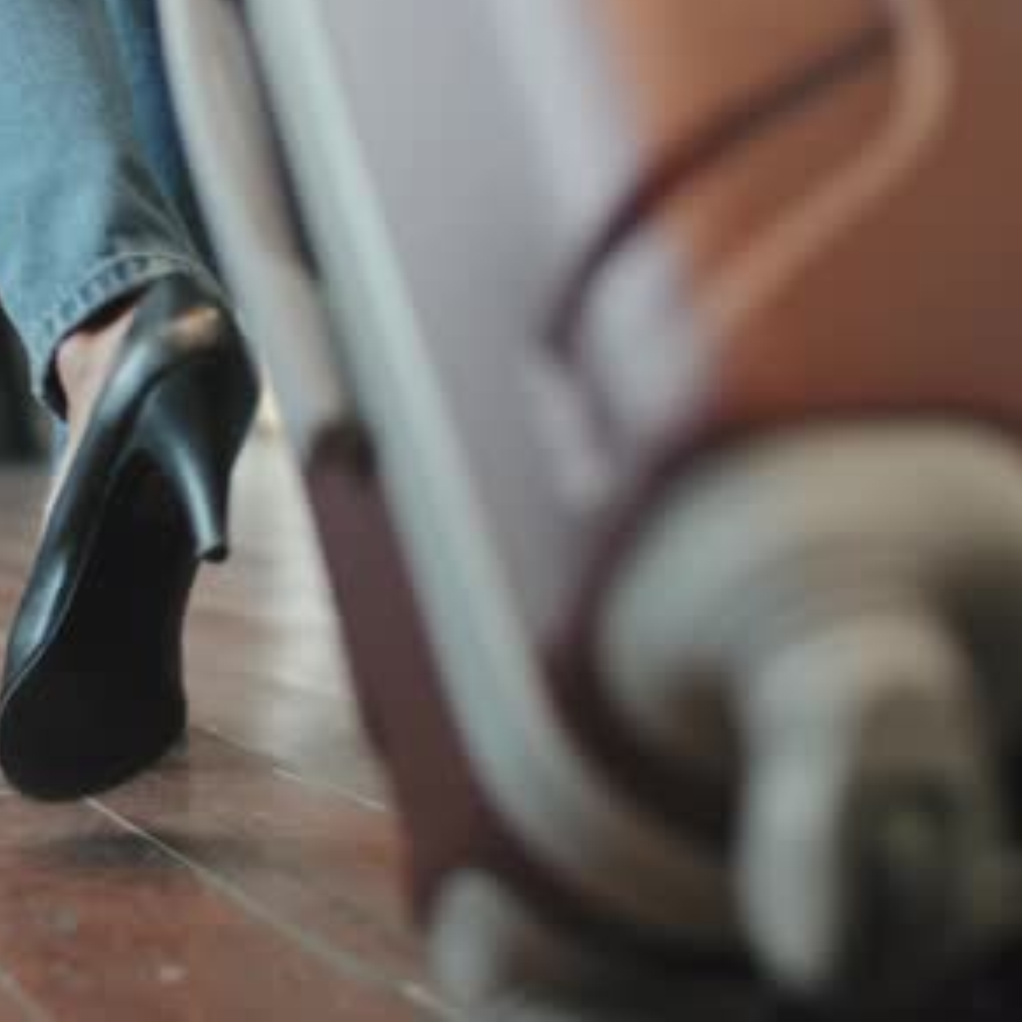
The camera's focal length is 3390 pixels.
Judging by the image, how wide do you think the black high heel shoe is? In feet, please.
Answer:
0.2
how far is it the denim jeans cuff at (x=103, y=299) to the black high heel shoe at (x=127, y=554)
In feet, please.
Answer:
0.4
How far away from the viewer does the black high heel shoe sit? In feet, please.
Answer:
5.1
